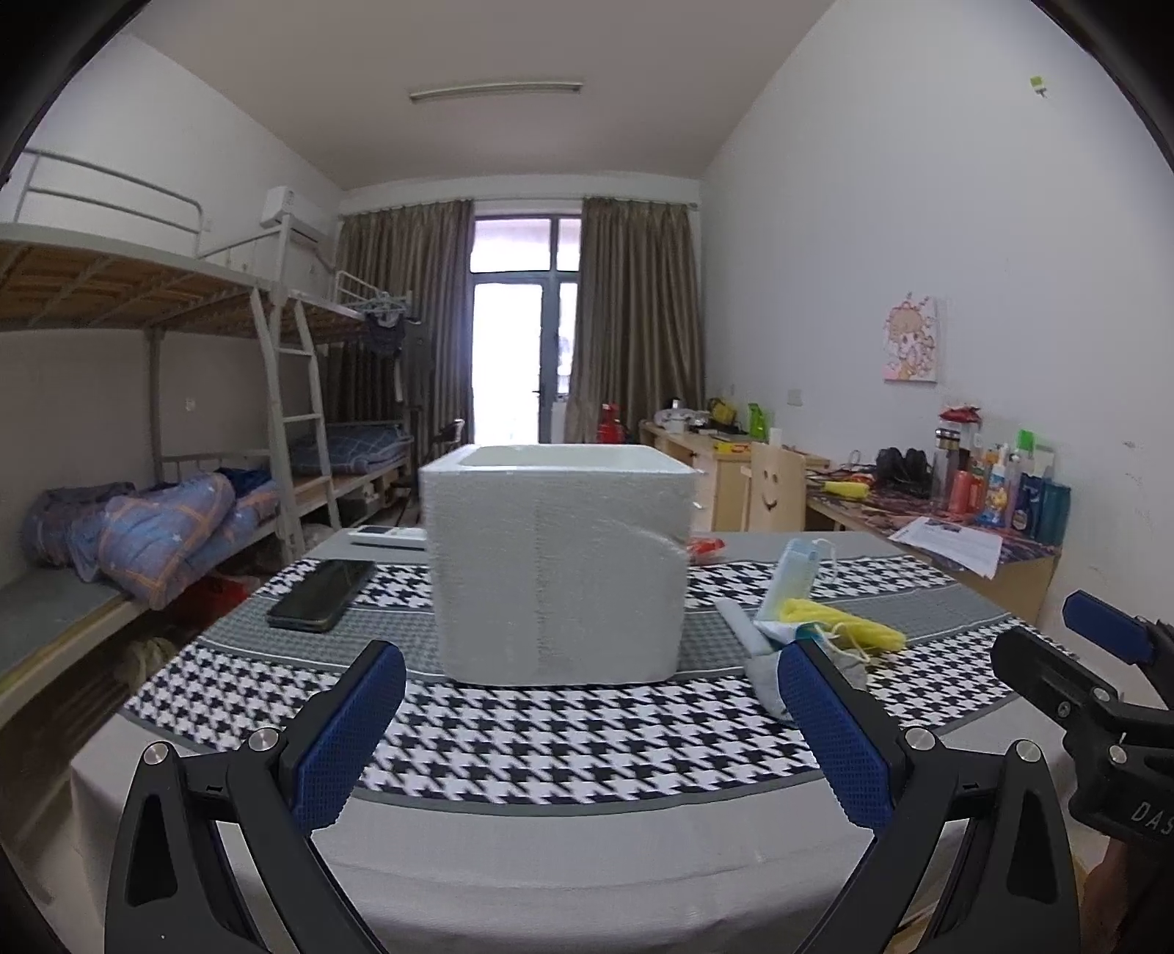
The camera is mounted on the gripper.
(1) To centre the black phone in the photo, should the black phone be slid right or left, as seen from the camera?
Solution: Right
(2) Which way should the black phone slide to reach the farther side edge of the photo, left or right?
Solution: Right
